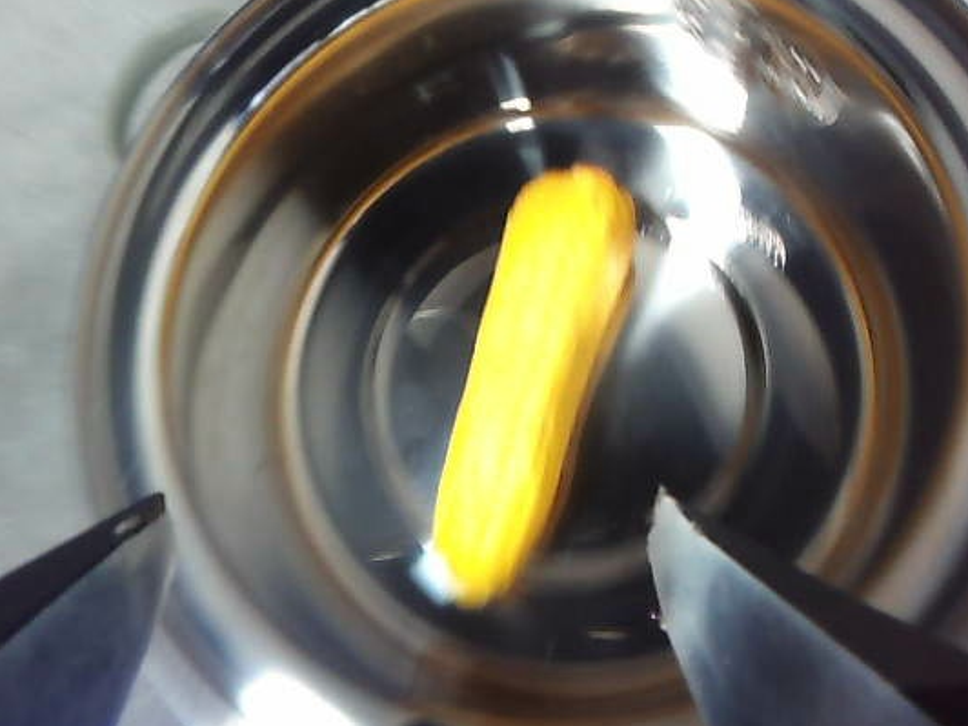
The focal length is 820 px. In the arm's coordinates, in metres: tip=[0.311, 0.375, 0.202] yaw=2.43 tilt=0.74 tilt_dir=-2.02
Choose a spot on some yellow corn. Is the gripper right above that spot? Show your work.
Yellow corn: at (537, 377)
Where the gripper would land: (496, 572)
Offset right in the picture ~ 0.015 m
Offset up in the picture ~ 0.054 m
Picture right, in the arm's axes = (cos(yaw), sin(yaw)) = (cos(2.43), sin(2.43)) = (-0.757, 0.653)
Picture up, in the arm's axes = (-sin(yaw), cos(yaw)) = (-0.653, -0.757)
Move = offset right * picture right + offset up * picture up = 0.015 * (-0.757, 0.653) + 0.054 * (-0.653, -0.757) = (-0.047, -0.031) m
Target = tip + move = (0.311, 0.375) + (-0.047, -0.031) = (0.264, 0.344) m
Length of the move = sqrt((-0.047)**2 + (-0.031)**2) = 0.056 m
Lined up (within 0.02 m)? 0.056 >= 0.02, so no
